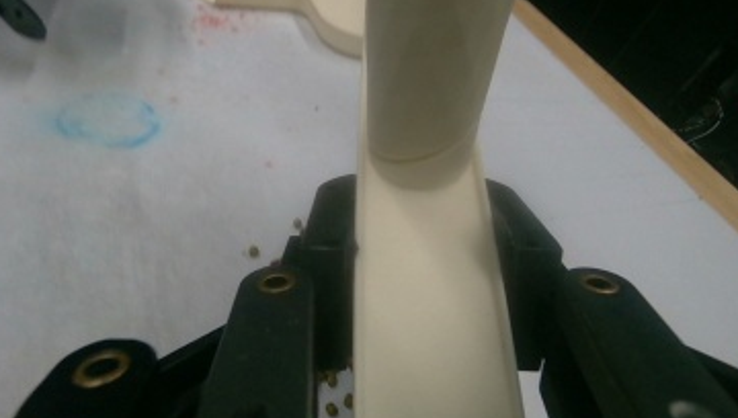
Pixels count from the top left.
point (730, 255) observed depth (cm):
29
point (644, 56) observed depth (cm):
136
camera depth of point (230, 13) (cm):
34
farther item, point (659, 179) vs point (613, 95):
point (613, 95)
point (390, 410) camera depth (cm):
7
point (230, 13) ↔ point (644, 56) distance (cm):
145
3D dist point (730, 255) to point (613, 95) (cm):
22
